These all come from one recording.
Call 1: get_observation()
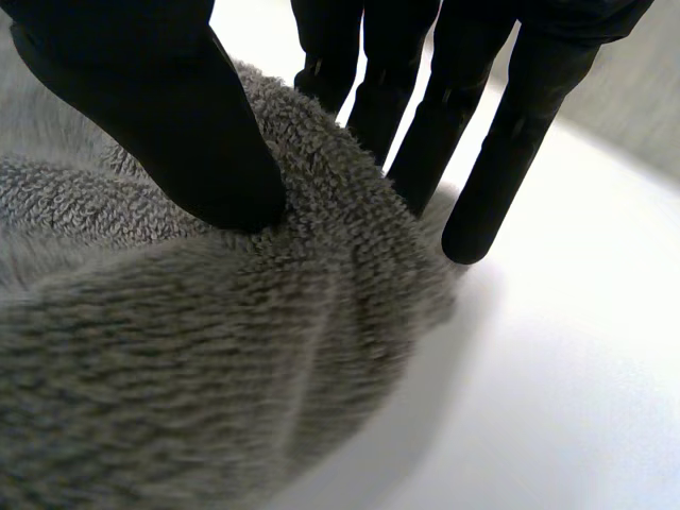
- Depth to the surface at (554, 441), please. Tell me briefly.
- 15.5 centimeters or so.
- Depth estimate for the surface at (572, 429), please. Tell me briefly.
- Somewhere near 16.1 centimeters.
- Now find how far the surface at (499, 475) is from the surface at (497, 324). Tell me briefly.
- About 7.0 centimeters.
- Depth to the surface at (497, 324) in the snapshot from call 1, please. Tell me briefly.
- I'd estimate 19.2 centimeters.
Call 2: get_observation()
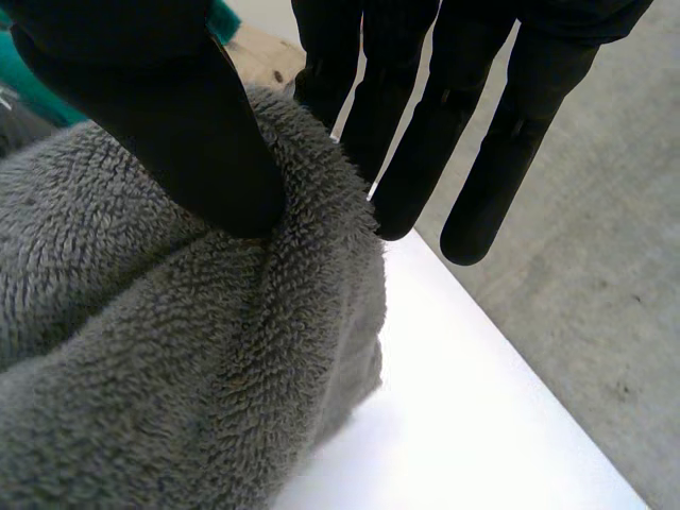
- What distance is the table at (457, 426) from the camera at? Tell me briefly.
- About 40.2 centimeters.
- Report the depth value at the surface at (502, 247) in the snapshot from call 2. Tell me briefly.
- The surface at (502, 247) in the snapshot from call 2 sits about 64.7 centimeters away.
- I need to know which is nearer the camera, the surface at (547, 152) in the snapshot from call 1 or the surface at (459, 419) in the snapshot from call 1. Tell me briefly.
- The surface at (459, 419) in the snapshot from call 1 is closer.
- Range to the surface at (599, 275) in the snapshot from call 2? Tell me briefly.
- About 55.3 centimeters.
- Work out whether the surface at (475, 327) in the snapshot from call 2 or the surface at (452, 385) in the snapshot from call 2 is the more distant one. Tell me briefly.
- The surface at (475, 327) in the snapshot from call 2 is further away.
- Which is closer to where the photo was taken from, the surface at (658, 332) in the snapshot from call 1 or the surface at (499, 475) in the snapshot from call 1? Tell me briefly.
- The surface at (499, 475) in the snapshot from call 1 is the nearer one.
